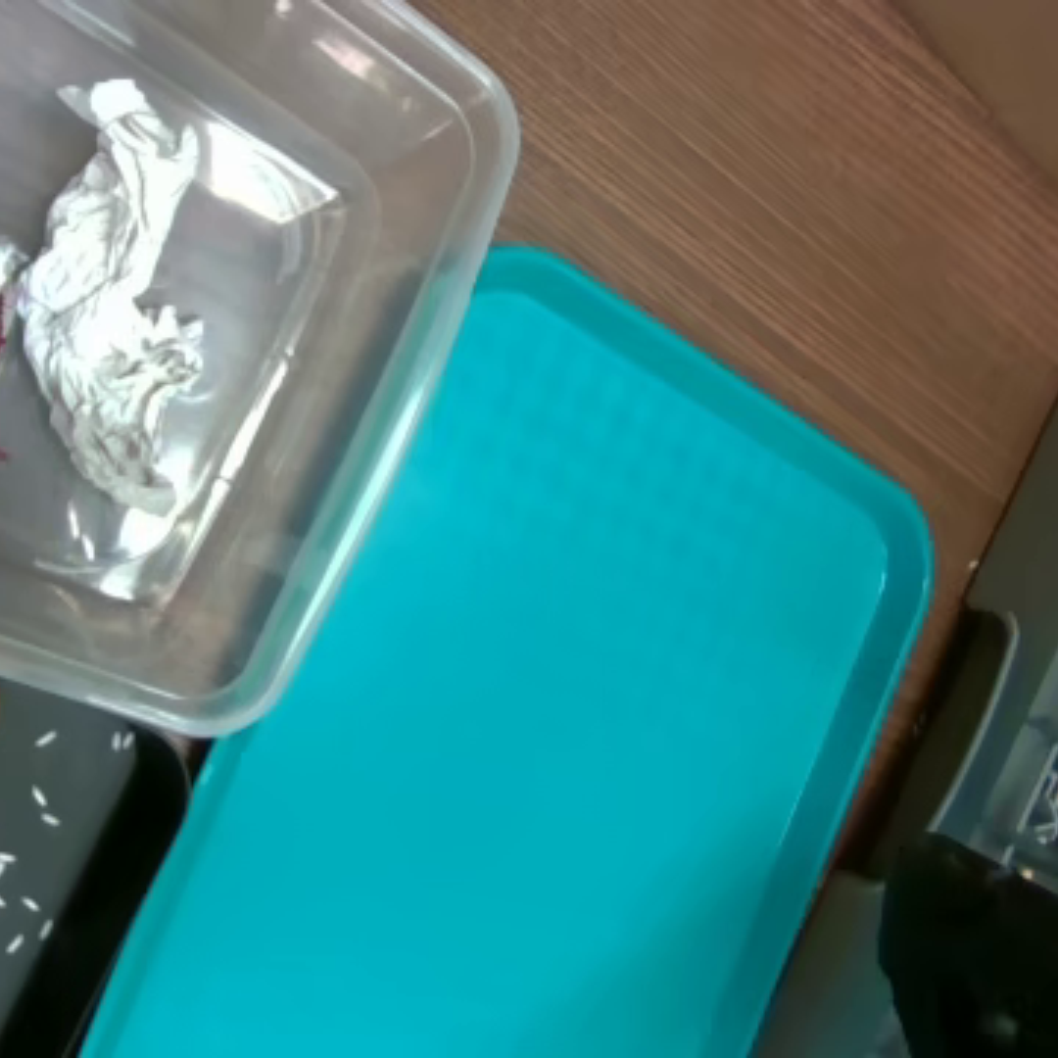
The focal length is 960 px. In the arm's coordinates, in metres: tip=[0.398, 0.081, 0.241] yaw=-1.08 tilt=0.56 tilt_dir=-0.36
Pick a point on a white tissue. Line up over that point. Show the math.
White tissue: pixel (113, 351)
Spot straight below the gripper: (110, 564)
Offset right in the picture ≈ -0.002 m
Offset up in the picture ≈ 0.067 m
Picture right, in the arm's axes = (cos(yaw), sin(yaw)) = (cos(-1.08), sin(-1.08)) = (0.471, -0.882)
Picture up, in the arm's axes = (-sin(yaw), cos(yaw)) = (0.882, 0.471)
Move = offset right × picture right + offset up × picture up = -0.002 × (0.471, -0.882) + 0.067 × (0.882, 0.471) = (0.058, 0.033) m
Goal = tip + move = (0.398, 0.081) + (0.058, 0.033) = (0.456, 0.114) m
Distance to move = √(0.058² + 0.033²) = 0.067 m
Lined up already (within 0.02 m)? 0.067 ≥ 0.02, so no
